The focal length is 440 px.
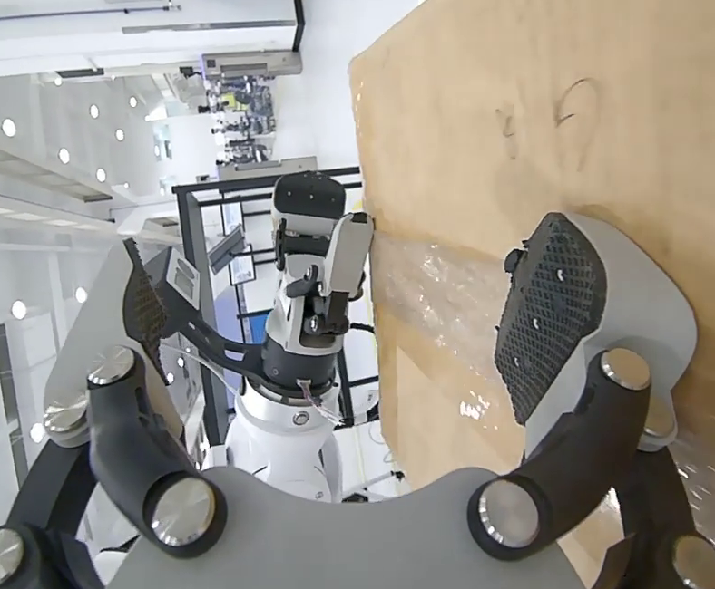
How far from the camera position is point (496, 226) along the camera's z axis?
0.426 ft

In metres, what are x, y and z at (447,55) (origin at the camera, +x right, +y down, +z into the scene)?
(0.027, -0.075, 0.128)

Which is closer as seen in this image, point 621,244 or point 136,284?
point 621,244

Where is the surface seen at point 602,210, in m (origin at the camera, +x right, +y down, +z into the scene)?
(0.051, -0.017, 0.089)

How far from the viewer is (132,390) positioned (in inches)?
3.27

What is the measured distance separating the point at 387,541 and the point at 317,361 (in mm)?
253

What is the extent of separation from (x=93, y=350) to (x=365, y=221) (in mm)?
165

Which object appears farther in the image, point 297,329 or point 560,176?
point 297,329

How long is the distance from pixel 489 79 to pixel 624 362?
81 millimetres

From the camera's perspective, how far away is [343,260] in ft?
0.81

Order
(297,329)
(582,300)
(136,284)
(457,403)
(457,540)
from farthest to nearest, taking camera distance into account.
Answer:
1. (297,329)
2. (457,403)
3. (136,284)
4. (582,300)
5. (457,540)

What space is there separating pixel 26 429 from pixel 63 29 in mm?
3091

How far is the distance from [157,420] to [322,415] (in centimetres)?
25.8

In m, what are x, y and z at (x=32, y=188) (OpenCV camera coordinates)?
(-3.072, -0.986, 4.036)

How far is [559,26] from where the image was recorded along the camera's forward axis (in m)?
0.08

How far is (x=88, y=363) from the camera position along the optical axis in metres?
0.09

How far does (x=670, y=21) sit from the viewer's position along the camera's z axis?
0.204 feet

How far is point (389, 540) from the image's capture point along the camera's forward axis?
0.06 metres

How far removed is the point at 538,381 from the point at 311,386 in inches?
9.87

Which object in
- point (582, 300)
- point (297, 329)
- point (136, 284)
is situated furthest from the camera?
point (297, 329)

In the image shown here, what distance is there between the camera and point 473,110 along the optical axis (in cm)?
12.4

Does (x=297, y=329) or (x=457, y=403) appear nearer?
(x=457, y=403)

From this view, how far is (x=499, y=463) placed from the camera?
0.533ft
